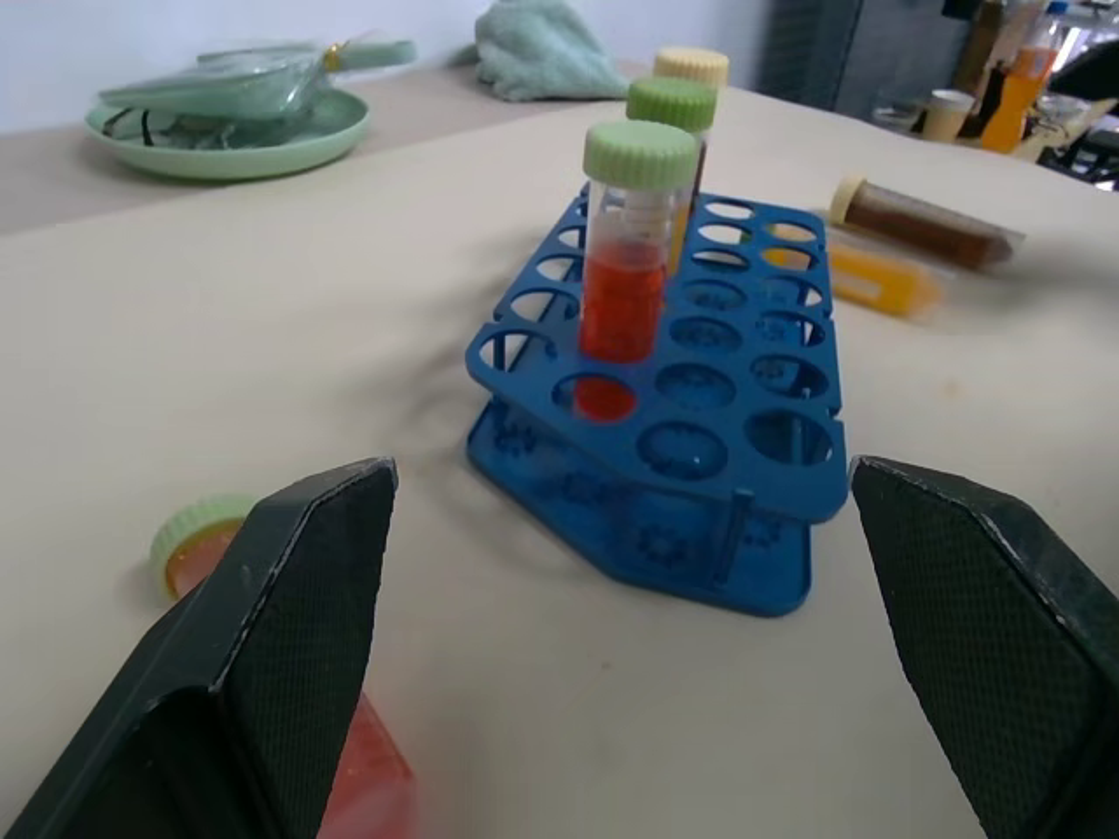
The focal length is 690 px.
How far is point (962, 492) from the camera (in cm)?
7.9
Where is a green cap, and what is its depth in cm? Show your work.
Pixel: (626, 156)
Endpoints: (584, 155), (696, 155)
Size in the image = 696 - 584 = 112 px
Real size: about 3.4 cm
Depth = focal length * real size / size in the image = 690 * 3.4 / 112 = 20.9 cm
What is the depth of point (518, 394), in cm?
23.0
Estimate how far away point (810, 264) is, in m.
0.34
